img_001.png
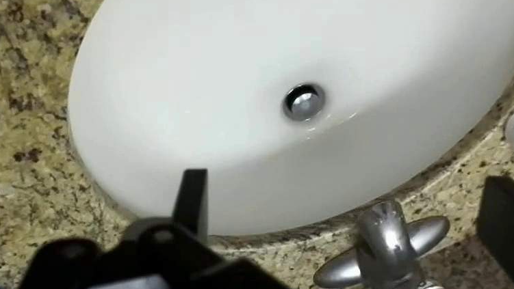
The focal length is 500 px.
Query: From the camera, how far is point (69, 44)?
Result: About 34.2 cm
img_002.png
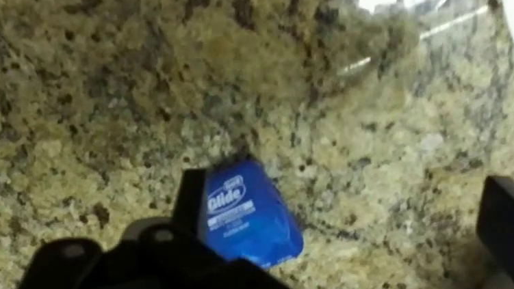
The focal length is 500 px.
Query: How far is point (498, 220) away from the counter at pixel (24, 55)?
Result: About 20.9 cm
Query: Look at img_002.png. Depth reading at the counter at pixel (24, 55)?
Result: About 23.3 cm
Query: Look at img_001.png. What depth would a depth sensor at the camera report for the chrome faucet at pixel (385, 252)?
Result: About 52.0 cm
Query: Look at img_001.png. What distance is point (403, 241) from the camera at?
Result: About 52.1 cm
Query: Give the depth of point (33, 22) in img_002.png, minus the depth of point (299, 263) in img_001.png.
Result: -31.6 cm
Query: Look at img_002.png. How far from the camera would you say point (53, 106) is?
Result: About 24.3 cm
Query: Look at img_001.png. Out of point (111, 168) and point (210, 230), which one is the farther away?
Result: Point (210, 230)
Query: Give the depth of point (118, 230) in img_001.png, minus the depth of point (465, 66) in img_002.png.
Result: 22.9 cm
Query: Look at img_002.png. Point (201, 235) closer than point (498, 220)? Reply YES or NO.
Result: YES
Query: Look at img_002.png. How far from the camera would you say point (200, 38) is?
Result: About 22.6 cm
